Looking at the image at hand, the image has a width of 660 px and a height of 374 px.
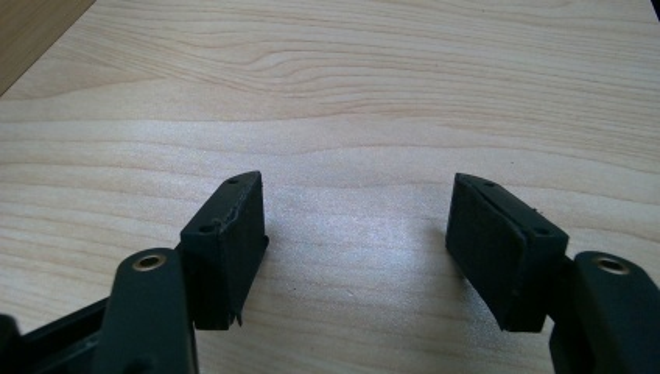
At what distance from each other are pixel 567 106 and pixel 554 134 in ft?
0.06

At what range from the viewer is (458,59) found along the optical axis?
15.0 cm

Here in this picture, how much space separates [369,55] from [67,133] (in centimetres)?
12.7

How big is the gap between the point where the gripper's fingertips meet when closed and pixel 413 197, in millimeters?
21

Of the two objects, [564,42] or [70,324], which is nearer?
[70,324]

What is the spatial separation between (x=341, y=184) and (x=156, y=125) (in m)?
0.08

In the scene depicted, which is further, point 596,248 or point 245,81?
point 245,81

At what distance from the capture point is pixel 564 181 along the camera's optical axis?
121 millimetres

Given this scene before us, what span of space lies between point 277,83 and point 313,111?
0.071ft

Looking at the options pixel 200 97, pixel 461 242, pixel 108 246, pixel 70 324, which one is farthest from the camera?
pixel 200 97

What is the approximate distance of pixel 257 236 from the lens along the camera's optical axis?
0.09m

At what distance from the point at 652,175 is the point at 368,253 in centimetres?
10.9

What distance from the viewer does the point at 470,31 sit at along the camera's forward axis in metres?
0.16

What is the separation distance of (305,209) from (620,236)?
0.10m

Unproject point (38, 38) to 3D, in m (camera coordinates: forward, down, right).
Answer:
(0.146, -0.064, -0.126)

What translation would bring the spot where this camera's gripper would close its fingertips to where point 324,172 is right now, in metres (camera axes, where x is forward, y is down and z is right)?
(0.010, -0.012, -0.011)

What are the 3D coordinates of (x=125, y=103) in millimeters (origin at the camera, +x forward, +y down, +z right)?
(137, -34, -83)

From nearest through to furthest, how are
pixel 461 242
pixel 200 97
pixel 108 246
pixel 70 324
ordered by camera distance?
1. pixel 70 324
2. pixel 461 242
3. pixel 108 246
4. pixel 200 97

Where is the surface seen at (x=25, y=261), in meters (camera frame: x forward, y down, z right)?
(0.105, 0.023, -0.095)

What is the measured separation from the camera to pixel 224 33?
15.7 centimetres

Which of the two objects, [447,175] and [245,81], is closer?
[447,175]

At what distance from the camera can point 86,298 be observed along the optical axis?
0.10 meters

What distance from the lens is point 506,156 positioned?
0.13m

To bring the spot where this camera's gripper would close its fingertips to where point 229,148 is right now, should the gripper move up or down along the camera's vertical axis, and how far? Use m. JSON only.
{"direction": "up", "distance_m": 0.021}

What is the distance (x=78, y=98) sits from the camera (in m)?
0.14

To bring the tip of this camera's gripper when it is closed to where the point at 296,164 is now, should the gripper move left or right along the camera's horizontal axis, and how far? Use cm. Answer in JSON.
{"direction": "left", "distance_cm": 2.1}

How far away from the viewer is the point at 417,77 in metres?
0.14
